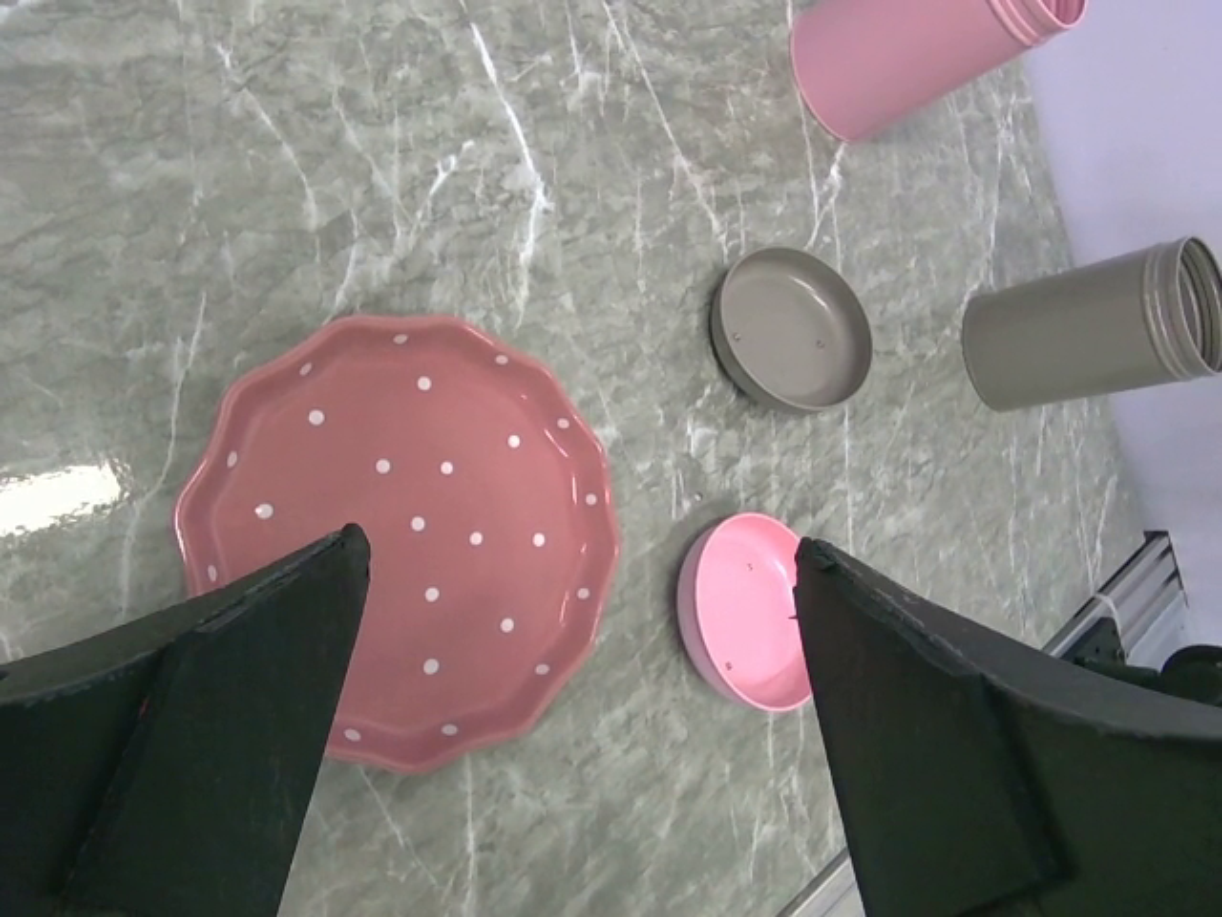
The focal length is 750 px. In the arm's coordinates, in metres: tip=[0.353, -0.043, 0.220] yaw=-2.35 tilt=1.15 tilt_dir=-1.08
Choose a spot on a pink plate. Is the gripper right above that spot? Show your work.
Pink plate: at (409, 428)
Where the gripper would land: (326, 574)
Offset right in the picture ≈ 0.029 m
Offset up in the picture ≈ 0.066 m
Picture right, in the arm's axes = (cos(yaw), sin(yaw)) = (cos(-2.35), sin(-2.35)) = (-0.703, -0.711)
Picture up, in the arm's axes = (-sin(yaw), cos(yaw)) = (0.711, -0.703)
Move = offset right · picture right + offset up · picture up = 0.029 · (-0.703, -0.711) + 0.066 · (0.711, -0.703) = (0.027, -0.067) m
New position = tip + move = (0.353, -0.043) + (0.027, -0.067) = (0.380, -0.110) m
Distance to move = √(0.027² + (-0.067)²) = 0.072 m
Lined up (within 0.02 m)? 0.072 ≥ 0.02, so no
